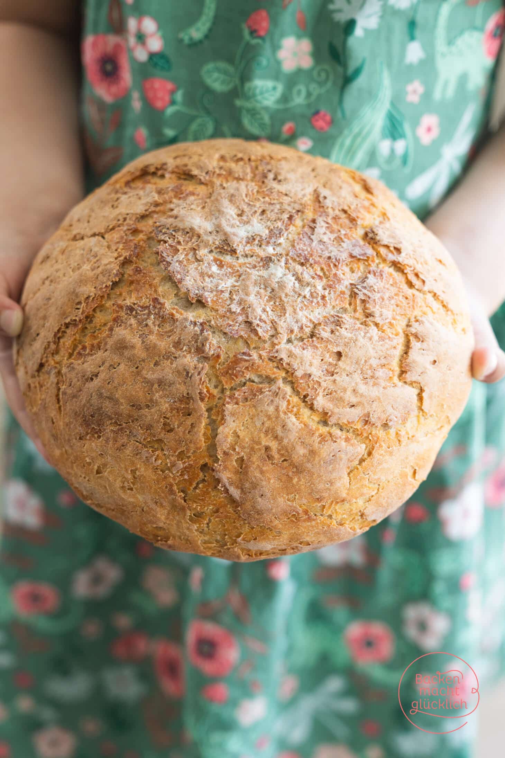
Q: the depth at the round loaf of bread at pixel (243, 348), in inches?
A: 16.6
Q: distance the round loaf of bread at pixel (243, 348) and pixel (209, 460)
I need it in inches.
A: 2.5
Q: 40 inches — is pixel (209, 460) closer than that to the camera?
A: Yes
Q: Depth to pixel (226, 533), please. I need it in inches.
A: 16.9
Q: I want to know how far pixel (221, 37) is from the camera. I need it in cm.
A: 51.3
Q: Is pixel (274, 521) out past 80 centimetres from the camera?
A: No
